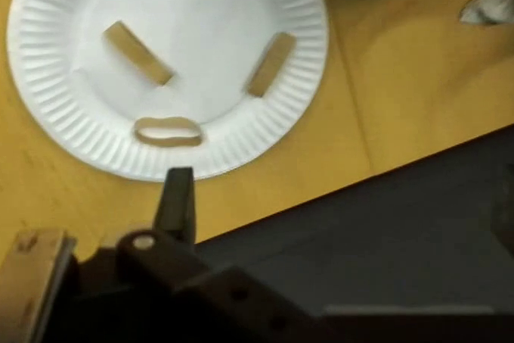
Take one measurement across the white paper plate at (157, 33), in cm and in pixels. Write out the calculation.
Actual size ~ 22.4 cm
Endpoints: (7, 44), (327, 21)
Apparent size = sqrt((327 - 7)**2 + (44 - 21)**2) = 321 px
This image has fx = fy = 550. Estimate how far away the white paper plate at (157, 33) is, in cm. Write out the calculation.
Distance = focal length * actual size / apparent size = 550 * 22.4 / 321 = 38.4 cm
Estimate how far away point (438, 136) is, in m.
0.493
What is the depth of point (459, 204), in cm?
50.6
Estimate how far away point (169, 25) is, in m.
0.399
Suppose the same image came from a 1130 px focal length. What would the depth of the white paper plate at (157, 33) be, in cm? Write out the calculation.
Distance = focal length * actual size / apparent size = 1130 * 22.4 / 321 = 78.9 cm
